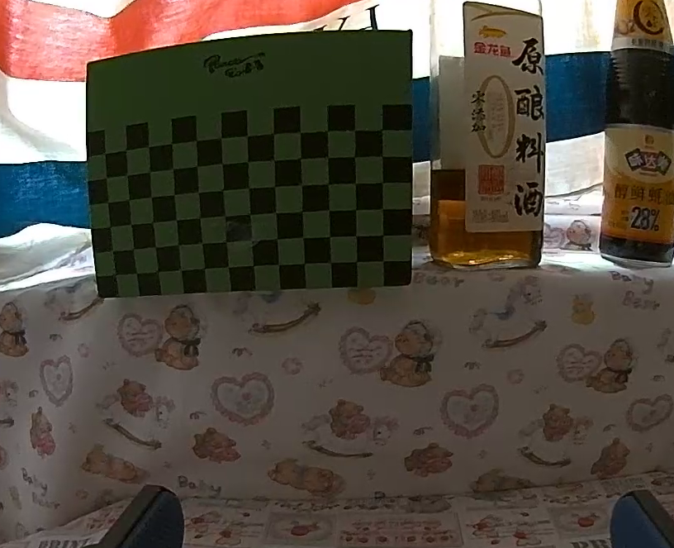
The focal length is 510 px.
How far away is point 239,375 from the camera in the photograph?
11.01 inches

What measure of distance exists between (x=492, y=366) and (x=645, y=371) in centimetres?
10.8

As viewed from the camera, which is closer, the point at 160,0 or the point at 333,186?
the point at 333,186

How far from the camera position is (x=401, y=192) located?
0.813ft

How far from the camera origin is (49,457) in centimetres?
29.2

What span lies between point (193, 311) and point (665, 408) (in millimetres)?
311

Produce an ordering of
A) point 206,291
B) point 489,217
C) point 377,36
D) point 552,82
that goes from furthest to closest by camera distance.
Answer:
point 552,82 → point 489,217 → point 206,291 → point 377,36

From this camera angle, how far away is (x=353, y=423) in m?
0.28

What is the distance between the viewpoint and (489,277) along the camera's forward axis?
0.922 feet

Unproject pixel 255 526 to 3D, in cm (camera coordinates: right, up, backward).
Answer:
(-5.2, -15.0, -27.7)

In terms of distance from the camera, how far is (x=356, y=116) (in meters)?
0.24

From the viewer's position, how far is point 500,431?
0.940ft

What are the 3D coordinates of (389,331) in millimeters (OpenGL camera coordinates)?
(29, -31, -277)

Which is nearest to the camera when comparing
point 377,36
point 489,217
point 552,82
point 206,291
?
point 377,36

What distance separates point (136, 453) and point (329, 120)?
23.0cm

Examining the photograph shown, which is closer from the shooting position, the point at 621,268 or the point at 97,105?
the point at 97,105

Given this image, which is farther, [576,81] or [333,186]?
[576,81]

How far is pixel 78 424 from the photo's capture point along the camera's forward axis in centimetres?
28.9

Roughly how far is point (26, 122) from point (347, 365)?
0.28 meters

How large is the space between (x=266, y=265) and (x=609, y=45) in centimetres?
29.1

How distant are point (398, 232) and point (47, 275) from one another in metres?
0.24

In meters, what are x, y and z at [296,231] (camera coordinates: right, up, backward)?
(-0.021, 0.022, -0.253)

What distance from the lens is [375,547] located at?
9.96 inches
